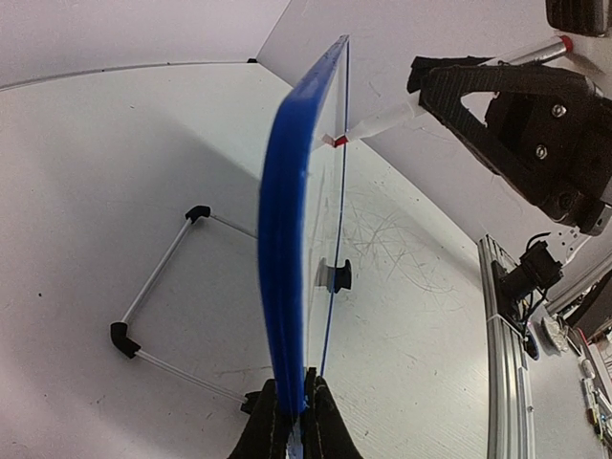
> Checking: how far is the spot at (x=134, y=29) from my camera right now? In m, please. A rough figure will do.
0.41 meters.
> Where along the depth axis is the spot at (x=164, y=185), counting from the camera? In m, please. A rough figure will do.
0.31 meters.
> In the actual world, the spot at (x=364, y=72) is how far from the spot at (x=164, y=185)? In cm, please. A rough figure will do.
58 centimeters.
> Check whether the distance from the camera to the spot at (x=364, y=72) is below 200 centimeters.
Yes.
